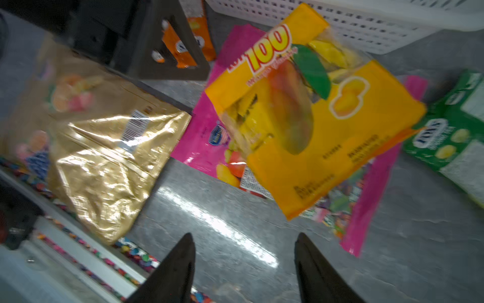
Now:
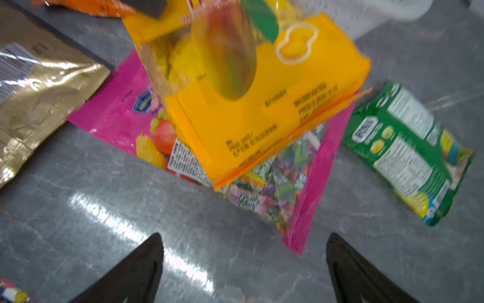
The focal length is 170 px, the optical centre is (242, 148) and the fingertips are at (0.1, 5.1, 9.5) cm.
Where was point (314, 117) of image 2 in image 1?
[367, 159]
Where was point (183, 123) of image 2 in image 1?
[261, 173]
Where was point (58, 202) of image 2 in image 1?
[172, 210]
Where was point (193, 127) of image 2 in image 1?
[268, 176]
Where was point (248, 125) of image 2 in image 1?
[310, 174]
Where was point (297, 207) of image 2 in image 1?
[352, 216]
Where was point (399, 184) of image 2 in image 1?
[474, 190]
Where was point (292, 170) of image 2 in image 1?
[345, 185]
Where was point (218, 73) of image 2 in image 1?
[282, 133]
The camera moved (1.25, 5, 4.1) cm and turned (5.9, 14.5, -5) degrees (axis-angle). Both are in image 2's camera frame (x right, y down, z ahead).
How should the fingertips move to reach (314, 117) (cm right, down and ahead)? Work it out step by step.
Same point in image 1: (367, 159)
Lens distortion: small
With the camera's turn undone = (367, 159) rotated by (-5.9, -14.5, 5) degrees = (309, 182)
Disparity in y = 182 - 117 = 65 px
Pixels from centre = 182 - 148 = 34 px
Depth = (focal length * move down - pixels from centre * move ahead) / disparity = (170 * 5 - 34 * 4.1) / 65 = (850 - 139.4) / 65 = 710.6 / 65 = 10.9 cm
Right of the camera: about 4.6 cm
Down from the camera: about -1.8 cm
Offset = (right, down, depth) - fingertips = (4.6, -1.8, 10.9) - (0.1, 5.1, 9.5) = (4.5, -6.9, 1.4) cm
Would the fingertips close on that exact spot? no
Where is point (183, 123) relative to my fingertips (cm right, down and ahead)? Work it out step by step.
Same point in image 1: (261, 173)
Lens distortion: small
With the camera's turn undone = (261, 173) rotated by (-5.9, -14.5, 5) degrees = (215, 191)
Disparity in y = 191 - 123 = 68 px
Pixels from centre = 191 - 148 = 43 px
Depth = (focal length * move down - pixels from centre * move ahead) / disparity = (170 * 5 - 43 * 4.1) / 68 = (850 - 176.3) / 68 = 673.7 / 68 = 9.9 cm
Right of the camera: about -3.5 cm
Down from the camera: about -1.3 cm
Offset = (right, down, depth) - fingertips = (-3.5, -1.3, 9.9) - (0.1, 5.1, 9.5) = (-3.6, -6.4, 0.4) cm
Would the fingertips close on that exact spot? no
